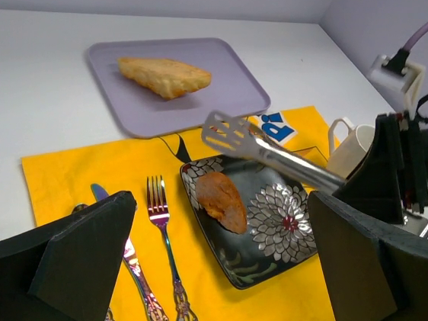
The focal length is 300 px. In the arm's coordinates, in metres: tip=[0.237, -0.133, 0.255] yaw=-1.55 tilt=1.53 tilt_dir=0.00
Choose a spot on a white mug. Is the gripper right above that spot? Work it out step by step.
White mug: at (351, 148)
Going straight down, the gripper lands at: (152, 302)
Offset right in the image ~ 0.270 m
Offset up in the image ~ 0.228 m
Image right, in the arm's axes = (cos(yaw), sin(yaw)) = (cos(-1.55), sin(-1.55)) = (0.021, -1.000)
Image up, in the arm's axes = (-sin(yaw), cos(yaw)) = (1.000, 0.021)
Move = offset right * image right + offset up * image up = 0.270 * (0.021, -1.000) + 0.228 * (1.000, 0.021) = (0.234, -0.265) m
Target = tip + move = (0.237, -0.133) + (0.234, -0.265) = (0.471, -0.398) m
Distance to move = sqrt(0.234**2 + (-0.265)**2) = 0.354 m
Lined up (within 0.02 m)? 0.354 >= 0.02, so no
